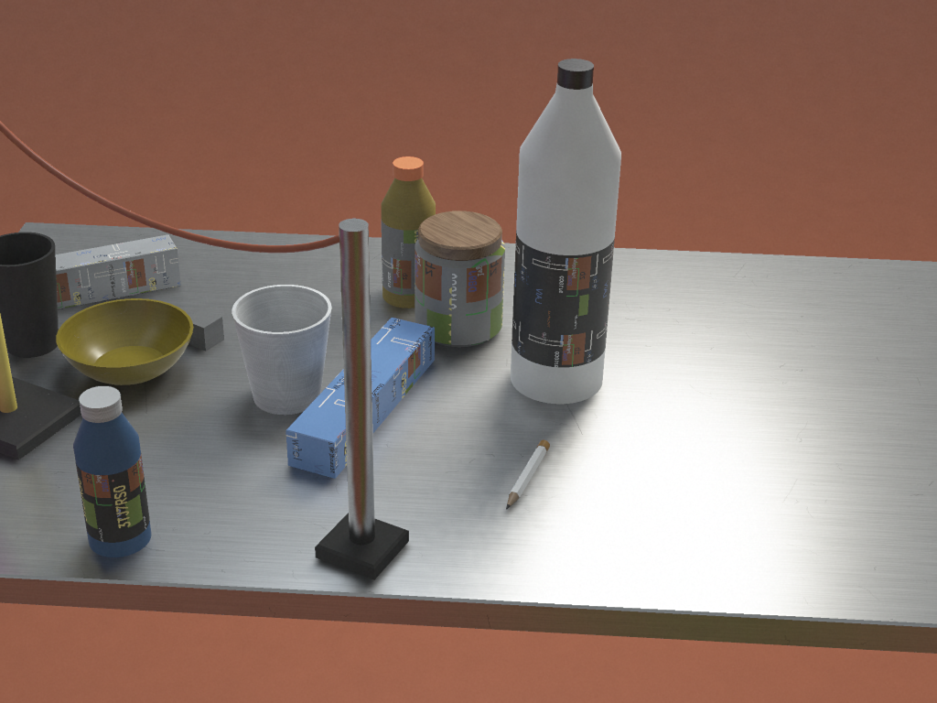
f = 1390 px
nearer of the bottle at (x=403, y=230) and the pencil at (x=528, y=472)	pencil
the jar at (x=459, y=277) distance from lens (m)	1.3
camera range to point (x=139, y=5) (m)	4.9
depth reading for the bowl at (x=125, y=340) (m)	1.3
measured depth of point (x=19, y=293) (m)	1.3
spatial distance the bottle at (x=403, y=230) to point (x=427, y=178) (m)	2.4
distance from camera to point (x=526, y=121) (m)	4.1
